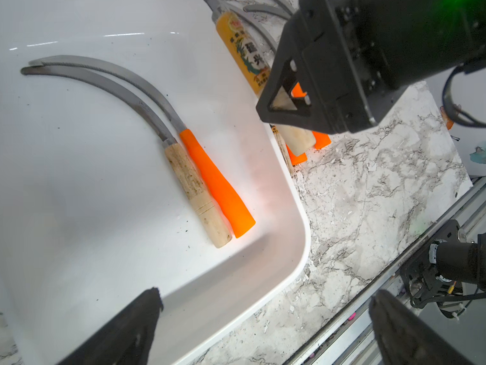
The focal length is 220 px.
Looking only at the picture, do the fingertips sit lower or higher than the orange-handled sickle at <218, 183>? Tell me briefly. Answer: The fingertips are lower in the picture.
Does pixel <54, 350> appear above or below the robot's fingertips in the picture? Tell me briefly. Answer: Pixel <54, 350> appears below the robot's fingertips in the picture.
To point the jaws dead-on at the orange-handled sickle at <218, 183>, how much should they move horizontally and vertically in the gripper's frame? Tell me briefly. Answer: Shift 5.4 centimeters to the left and 4.5 centimeters down.
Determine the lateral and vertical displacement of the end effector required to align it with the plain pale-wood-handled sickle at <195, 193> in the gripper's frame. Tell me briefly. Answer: You'd move 7.8 centimeters to the left and 4.5 centimeters down.
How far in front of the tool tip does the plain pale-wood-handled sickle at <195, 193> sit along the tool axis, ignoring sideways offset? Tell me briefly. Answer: 15.8 centimeters along the approach axis.
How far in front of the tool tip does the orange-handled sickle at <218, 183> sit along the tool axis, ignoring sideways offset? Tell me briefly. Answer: 18.0 centimeters more.
